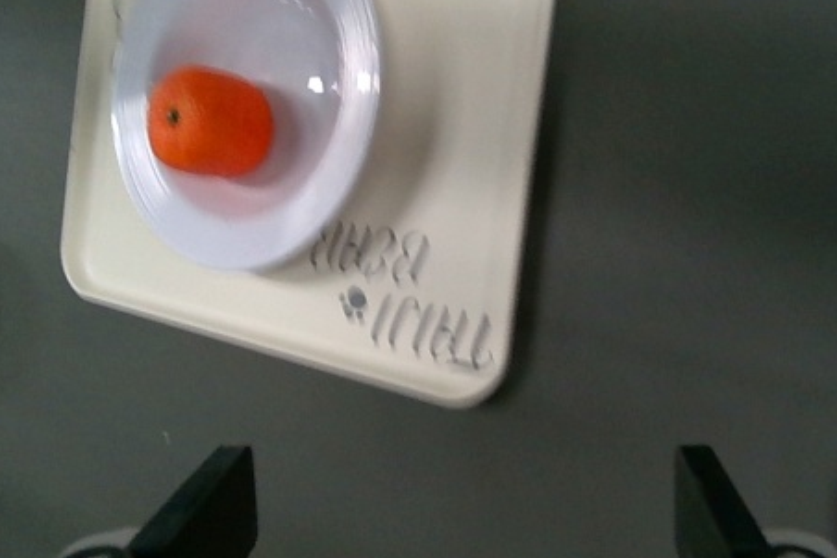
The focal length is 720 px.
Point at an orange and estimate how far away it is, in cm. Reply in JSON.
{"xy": [210, 121], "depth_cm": 41.4}
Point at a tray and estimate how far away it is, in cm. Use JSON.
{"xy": [400, 303], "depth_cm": 41.2}
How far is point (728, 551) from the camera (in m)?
0.113
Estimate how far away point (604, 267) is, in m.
0.360
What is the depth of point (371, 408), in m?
0.422
